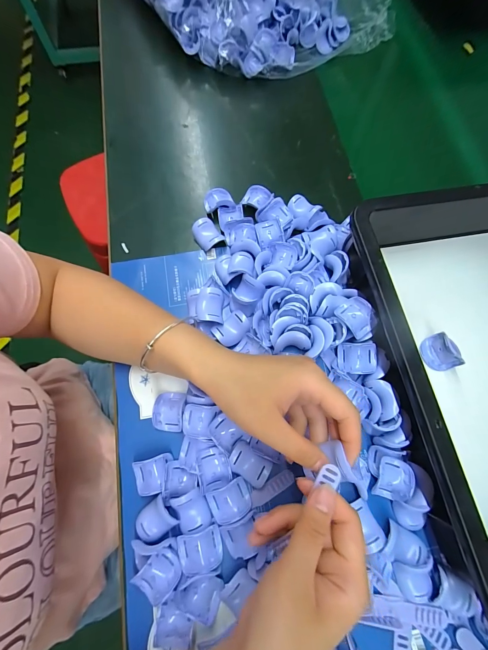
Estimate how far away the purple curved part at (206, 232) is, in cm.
35.5
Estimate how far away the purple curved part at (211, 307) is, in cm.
31.6
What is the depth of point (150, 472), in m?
0.267
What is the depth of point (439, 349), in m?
0.290
